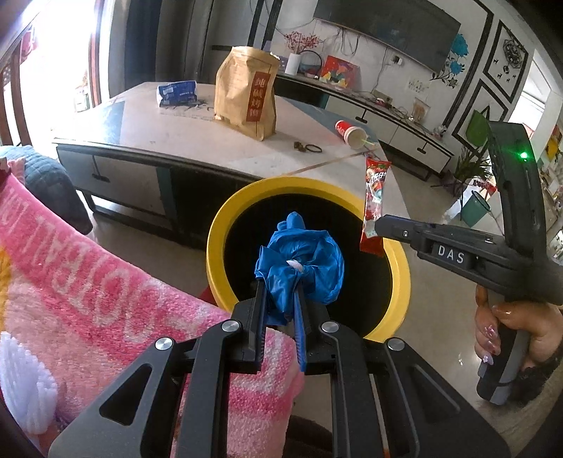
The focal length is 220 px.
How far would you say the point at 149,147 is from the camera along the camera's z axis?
457mm

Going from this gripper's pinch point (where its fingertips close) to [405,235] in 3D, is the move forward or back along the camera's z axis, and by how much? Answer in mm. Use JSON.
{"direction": "forward", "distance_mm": 28}

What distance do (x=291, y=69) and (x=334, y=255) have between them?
186.4 centimetres

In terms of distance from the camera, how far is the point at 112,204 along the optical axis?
737 mm

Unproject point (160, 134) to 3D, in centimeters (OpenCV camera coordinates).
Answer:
(-33.9, -27.6, 50.2)

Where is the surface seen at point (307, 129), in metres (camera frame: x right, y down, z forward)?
(0.092, -0.351, 0.686)

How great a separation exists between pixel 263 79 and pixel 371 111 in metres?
1.386

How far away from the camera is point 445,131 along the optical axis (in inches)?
61.48

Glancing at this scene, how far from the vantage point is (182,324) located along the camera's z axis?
12.5cm

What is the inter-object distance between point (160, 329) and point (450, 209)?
92.80 inches

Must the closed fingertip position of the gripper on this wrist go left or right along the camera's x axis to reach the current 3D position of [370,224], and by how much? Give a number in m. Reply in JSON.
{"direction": "right", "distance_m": 0.088}

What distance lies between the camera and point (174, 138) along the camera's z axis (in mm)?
497

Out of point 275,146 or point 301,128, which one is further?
point 301,128

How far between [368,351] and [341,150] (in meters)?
0.671

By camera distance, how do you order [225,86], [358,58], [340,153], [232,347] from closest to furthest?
[232,347]
[225,86]
[340,153]
[358,58]

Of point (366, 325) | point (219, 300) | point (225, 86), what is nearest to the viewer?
point (219, 300)

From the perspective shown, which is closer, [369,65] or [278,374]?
[278,374]

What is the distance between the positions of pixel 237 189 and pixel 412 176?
194.2 centimetres

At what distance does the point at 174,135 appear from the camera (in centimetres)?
50.7

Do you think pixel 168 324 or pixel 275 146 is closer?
pixel 168 324

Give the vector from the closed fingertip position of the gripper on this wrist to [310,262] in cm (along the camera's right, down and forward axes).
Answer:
(2.0, -1.5, 0.7)

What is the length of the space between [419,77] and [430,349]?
217.4 centimetres

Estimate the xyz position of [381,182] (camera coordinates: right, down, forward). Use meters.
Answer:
(0.105, -0.051, 0.203)

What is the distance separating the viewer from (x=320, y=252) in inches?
5.58

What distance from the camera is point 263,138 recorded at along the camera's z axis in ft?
1.871

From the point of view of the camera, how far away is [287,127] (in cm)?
66.0

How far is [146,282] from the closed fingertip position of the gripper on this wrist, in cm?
10.1
